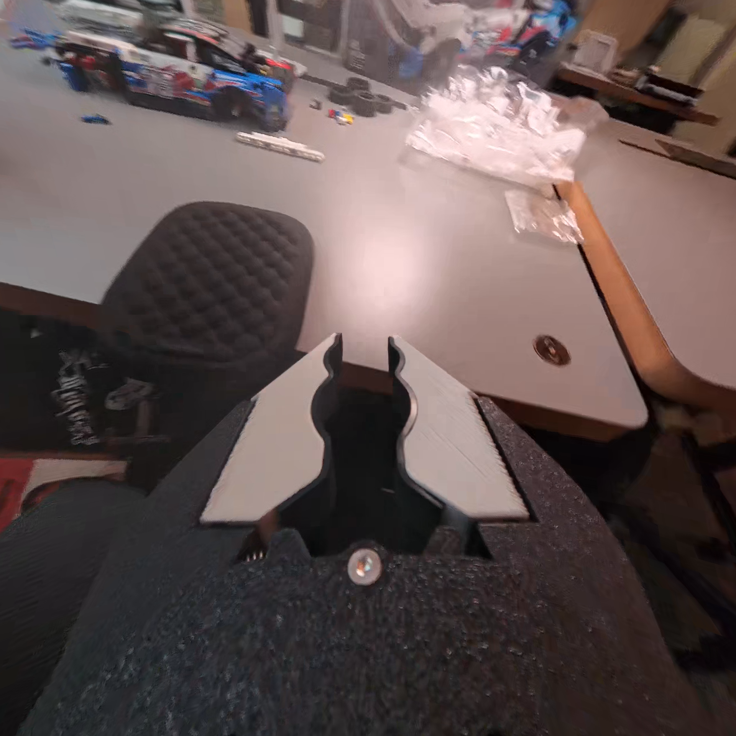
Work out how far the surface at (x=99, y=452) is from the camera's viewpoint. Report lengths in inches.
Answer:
12.4in
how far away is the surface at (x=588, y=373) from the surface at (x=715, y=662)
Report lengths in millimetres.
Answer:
838mm
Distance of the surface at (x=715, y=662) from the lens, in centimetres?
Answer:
61.2cm
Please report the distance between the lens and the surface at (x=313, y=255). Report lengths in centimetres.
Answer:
26.4cm
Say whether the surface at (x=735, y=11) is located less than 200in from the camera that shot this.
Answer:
yes
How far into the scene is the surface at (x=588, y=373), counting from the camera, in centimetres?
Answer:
26.5cm
